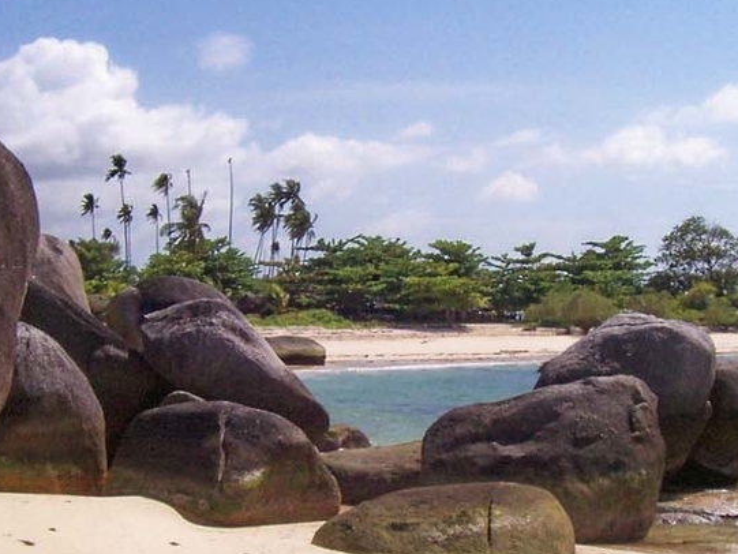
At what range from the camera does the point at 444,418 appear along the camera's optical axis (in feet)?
52.4

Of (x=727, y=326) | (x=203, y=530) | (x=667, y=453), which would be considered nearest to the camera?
(x=203, y=530)

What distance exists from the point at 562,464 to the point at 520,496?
248 centimetres

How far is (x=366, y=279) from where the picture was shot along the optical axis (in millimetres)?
78330

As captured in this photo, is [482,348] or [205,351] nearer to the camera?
[205,351]

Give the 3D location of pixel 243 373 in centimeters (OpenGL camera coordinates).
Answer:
(-149, -115, -1650)

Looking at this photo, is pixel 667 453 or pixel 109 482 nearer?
pixel 109 482

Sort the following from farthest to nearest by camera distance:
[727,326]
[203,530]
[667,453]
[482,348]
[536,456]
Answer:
[727,326] > [482,348] > [667,453] > [536,456] > [203,530]

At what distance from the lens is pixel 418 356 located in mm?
54688

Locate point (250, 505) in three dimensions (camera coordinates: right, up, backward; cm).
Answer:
(-111, -215, -1293)

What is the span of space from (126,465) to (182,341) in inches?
137

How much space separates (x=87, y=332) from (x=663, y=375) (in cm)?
831

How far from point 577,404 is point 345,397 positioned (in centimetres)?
2441

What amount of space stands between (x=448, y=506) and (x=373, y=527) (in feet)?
2.18

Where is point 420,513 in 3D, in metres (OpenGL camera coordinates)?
(0.44, -2.02, -11.69)

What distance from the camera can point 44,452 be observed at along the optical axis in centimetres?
1189

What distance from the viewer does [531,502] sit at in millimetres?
12065

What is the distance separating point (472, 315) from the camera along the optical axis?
7744cm

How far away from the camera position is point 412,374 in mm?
48925

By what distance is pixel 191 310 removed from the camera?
1696cm

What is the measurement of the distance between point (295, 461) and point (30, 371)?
9.31 feet

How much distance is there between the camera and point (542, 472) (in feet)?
47.2

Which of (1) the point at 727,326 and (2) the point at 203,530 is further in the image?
(1) the point at 727,326
